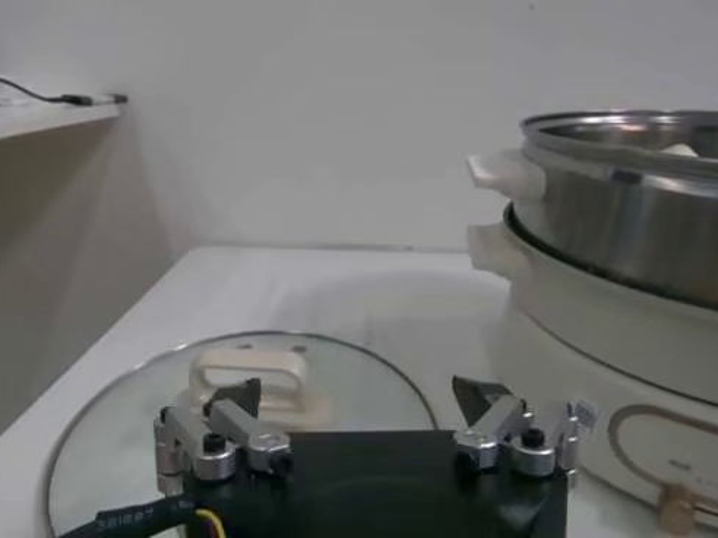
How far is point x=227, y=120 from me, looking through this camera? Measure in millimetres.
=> Close to 667 mm.
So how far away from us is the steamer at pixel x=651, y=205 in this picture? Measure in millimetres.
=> It's about 253 mm away.
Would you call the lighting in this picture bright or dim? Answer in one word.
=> Dim
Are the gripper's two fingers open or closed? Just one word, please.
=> Open
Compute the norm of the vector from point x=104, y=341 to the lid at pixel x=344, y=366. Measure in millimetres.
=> approx 254 mm
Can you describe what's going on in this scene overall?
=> A black gripper with metal-jointed fingers reaches over a white surface in front of a plain pale wall. A round glass lid with a cream handle lies on the left, and a cream electric cooker with a stainless steel pot stacked on it stands on the right. Part of a white shelf with a dark cable on it shows at the upper left.
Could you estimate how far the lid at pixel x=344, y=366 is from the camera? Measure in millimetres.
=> Looks like 441 mm.
